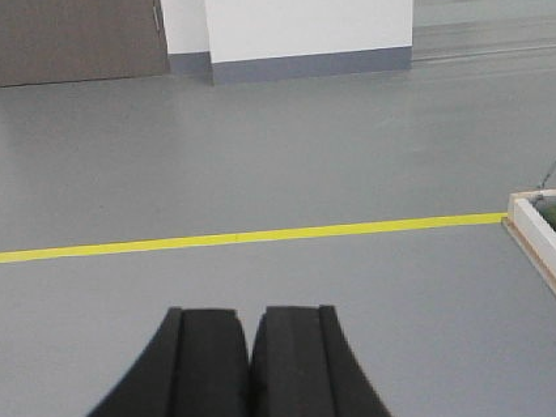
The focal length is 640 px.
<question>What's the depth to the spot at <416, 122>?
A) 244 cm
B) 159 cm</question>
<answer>A</answer>
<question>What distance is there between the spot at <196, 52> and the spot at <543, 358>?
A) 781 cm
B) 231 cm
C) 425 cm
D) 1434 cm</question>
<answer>B</answer>
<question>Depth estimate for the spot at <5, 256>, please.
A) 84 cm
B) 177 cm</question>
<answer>B</answer>
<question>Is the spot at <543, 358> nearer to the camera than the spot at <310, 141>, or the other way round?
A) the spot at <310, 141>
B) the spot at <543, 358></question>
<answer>B</answer>
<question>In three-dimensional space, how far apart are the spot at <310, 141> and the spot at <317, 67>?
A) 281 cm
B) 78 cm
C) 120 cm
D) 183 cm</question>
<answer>B</answer>
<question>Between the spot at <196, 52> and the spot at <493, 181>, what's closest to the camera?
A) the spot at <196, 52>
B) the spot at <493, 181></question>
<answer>B</answer>
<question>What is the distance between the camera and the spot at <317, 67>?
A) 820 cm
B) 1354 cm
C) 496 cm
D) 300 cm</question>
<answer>D</answer>
